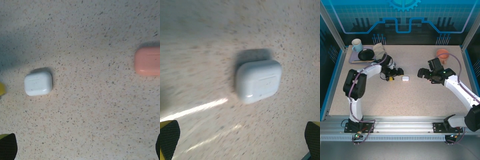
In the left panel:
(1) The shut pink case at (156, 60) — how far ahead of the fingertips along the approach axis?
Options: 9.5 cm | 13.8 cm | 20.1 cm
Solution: 13.8 cm
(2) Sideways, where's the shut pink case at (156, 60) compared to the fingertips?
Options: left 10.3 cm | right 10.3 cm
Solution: right 10.3 cm
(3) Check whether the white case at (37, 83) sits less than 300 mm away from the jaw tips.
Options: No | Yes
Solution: Yes
